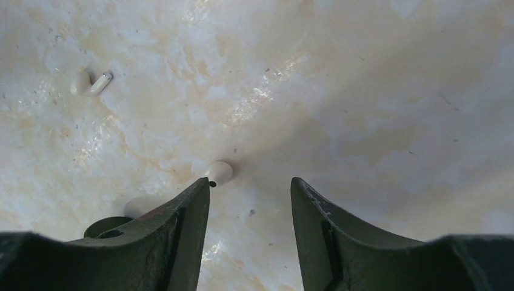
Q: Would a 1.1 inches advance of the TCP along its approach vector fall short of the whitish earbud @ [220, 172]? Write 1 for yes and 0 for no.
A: 0
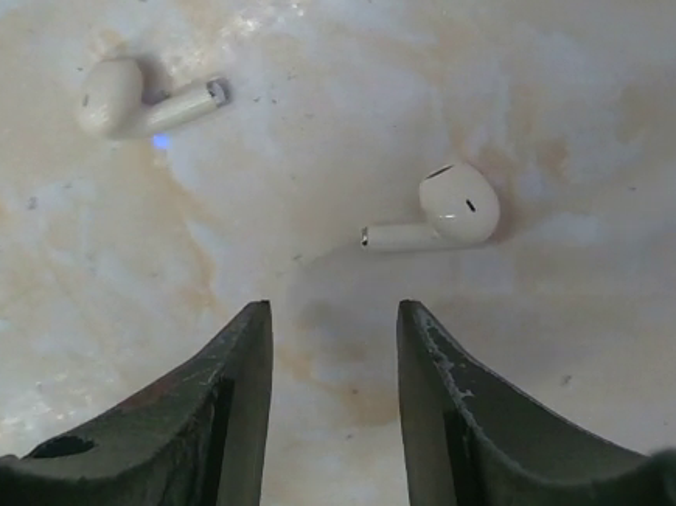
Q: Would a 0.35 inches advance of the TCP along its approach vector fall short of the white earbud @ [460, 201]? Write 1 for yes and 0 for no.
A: 1
